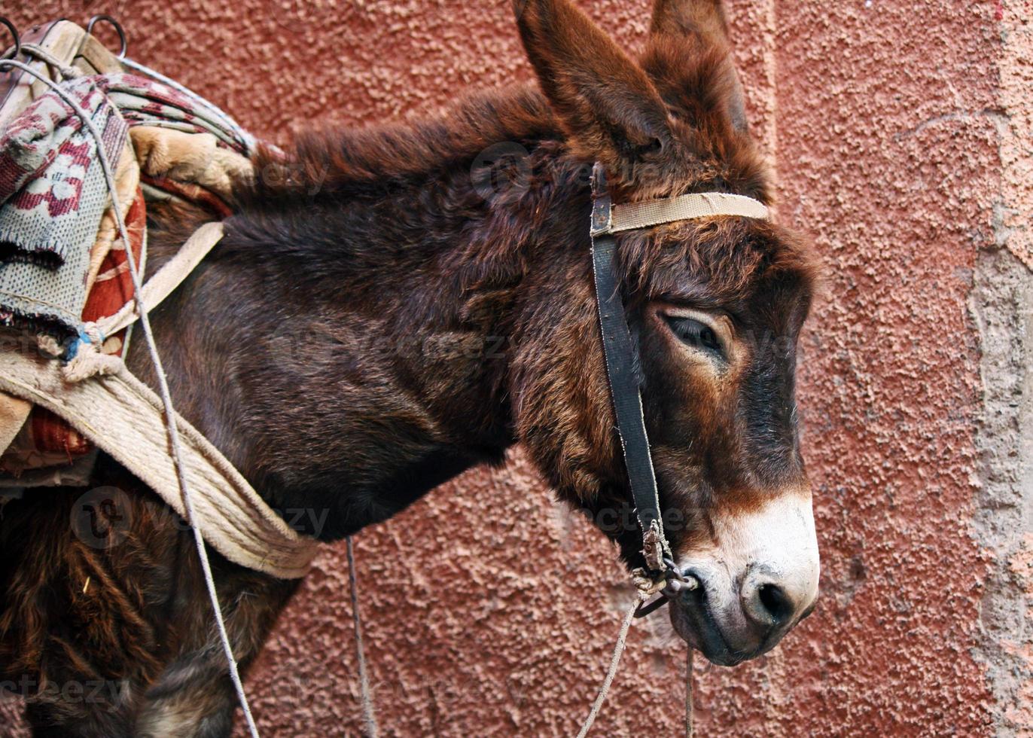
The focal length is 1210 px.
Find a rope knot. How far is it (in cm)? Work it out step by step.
Pixel: (90, 357)
Opposite edges: (69, 382), (103, 336)
Apparent span = √((103 − 69)² + (382 − 336)²) = 57 px
True span ≈ 5.0 cm
Distance from the camera = focal length × true span / apparent span = 1210 × 5.0 / 57 = 106.1 cm
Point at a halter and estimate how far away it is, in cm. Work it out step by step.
Pixel: (625, 352)
Opposite edges: (641, 615), (644, 202)
Apparent span = √((644 − 641)² + (615 − 202)²) = 413 px
True span ≈ 37.8 cm
Distance from the camera = focal length × true span / apparent span = 1210 × 37.8 / 413 = 110.7 cm
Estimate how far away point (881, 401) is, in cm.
152.6
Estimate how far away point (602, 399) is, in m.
1.117
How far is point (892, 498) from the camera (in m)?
1.506
